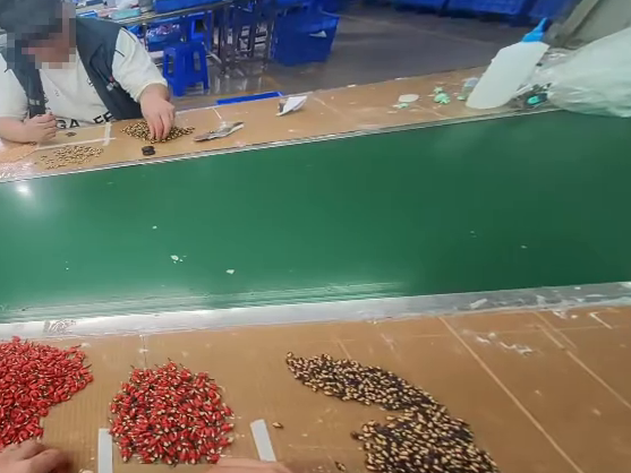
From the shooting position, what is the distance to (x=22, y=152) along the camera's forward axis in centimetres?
86.0

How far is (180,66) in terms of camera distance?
305.9 centimetres

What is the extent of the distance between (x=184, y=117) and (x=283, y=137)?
34.8 cm

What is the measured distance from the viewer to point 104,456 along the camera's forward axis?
0.998ft

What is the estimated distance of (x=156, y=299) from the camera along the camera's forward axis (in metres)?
0.538

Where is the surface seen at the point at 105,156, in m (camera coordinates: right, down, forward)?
(-0.499, -0.301, 0.869)

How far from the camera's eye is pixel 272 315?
20.78 inches

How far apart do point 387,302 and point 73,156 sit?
2.797 feet

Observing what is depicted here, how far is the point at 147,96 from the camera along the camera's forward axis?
97.7 cm

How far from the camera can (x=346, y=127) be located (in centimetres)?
110.2

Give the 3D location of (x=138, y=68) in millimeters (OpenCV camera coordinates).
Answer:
(-480, -683, 1054)

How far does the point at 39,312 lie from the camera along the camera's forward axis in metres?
0.472

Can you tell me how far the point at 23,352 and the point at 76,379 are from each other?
0.093 metres

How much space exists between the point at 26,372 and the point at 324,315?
0.412 meters

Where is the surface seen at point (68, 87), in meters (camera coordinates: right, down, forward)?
(-0.715, -0.667, 1.015)

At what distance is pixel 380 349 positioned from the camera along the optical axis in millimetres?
525
